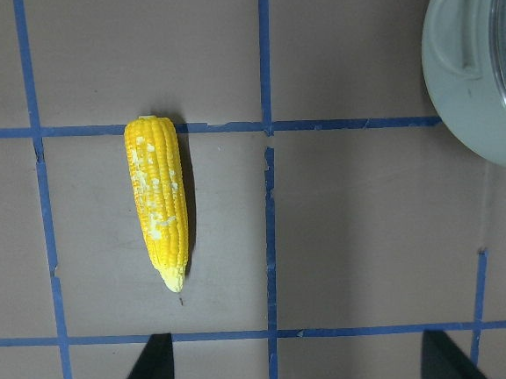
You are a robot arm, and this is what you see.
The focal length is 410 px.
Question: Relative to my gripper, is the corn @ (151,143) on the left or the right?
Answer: left

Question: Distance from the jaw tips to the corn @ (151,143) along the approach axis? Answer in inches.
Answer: 9.0 in

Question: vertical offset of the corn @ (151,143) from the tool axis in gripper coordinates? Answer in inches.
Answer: 3.2 in up

